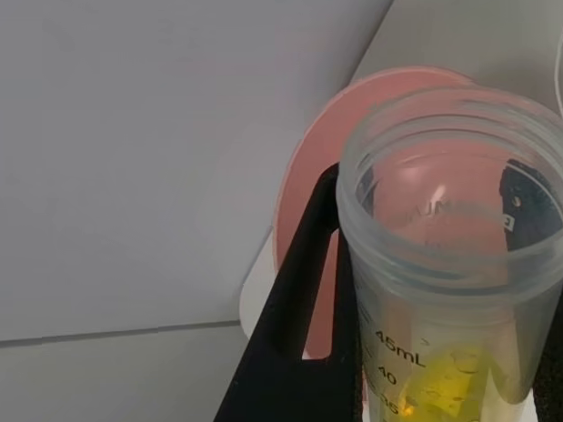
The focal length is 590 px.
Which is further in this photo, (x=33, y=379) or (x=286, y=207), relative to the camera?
(x=33, y=379)

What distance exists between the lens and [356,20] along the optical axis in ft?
1.166

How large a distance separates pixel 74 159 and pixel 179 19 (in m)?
0.089

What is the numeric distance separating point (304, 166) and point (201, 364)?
0.243m

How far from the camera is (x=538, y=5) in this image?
28.8 centimetres

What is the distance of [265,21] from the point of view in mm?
325

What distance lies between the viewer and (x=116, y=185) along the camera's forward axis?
0.342 m

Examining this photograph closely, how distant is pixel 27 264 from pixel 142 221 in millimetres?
63

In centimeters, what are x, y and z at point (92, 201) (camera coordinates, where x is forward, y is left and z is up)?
(34.0, 10.0, 0.5)

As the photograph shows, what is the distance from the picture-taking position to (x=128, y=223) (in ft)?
1.187

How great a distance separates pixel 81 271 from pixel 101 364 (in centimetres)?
8.8

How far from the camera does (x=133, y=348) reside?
16.91 inches

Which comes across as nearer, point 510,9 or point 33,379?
point 510,9

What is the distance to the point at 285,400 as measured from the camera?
74 millimetres

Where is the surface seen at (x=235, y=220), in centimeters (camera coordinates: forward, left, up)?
(40.8, 2.9, -0.6)

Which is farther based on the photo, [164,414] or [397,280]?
[164,414]

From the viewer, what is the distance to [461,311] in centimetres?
7.9

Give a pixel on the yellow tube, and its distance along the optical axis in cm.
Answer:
(458, 276), 7.7 cm
